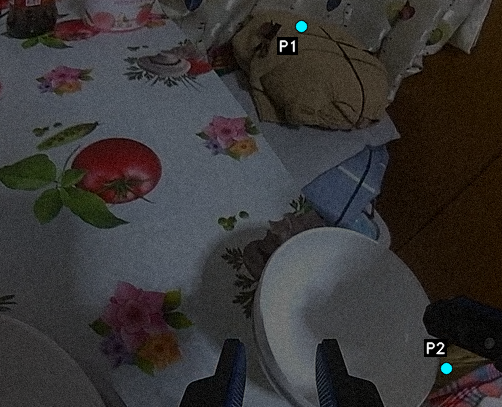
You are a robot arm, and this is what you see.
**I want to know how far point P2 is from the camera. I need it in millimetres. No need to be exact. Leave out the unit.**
705

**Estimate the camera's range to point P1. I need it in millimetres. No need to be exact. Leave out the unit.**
600

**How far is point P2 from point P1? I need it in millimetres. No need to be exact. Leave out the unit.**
806

